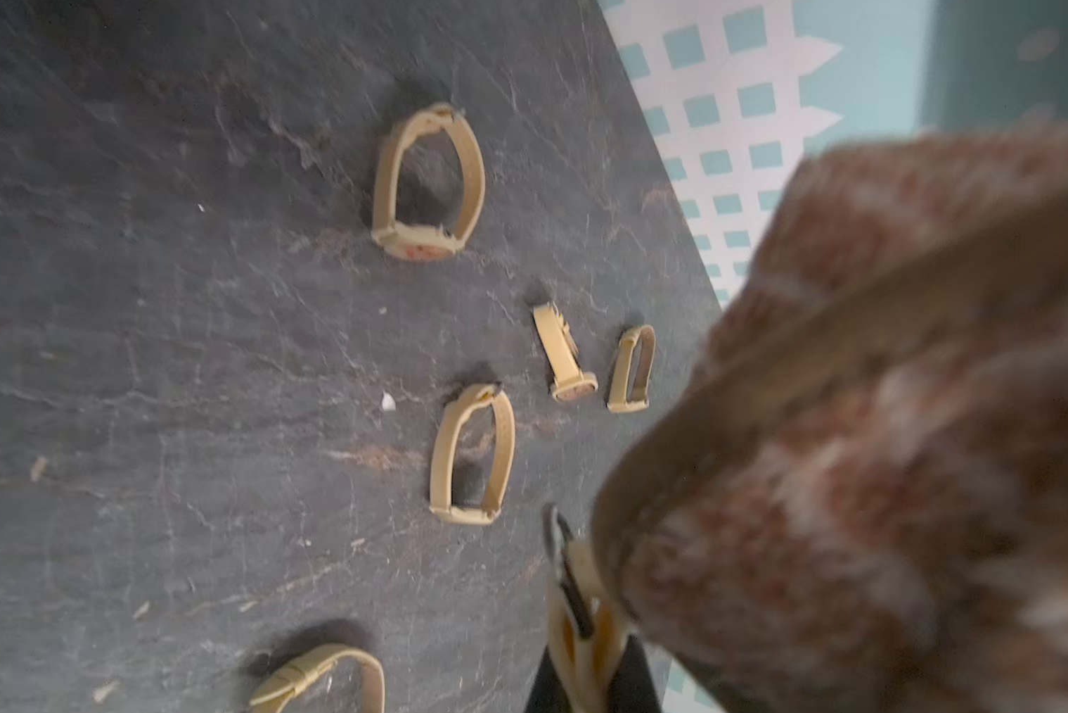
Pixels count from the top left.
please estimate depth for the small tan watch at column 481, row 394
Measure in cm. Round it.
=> 31 centimeters
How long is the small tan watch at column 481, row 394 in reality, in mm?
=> 90 millimeters
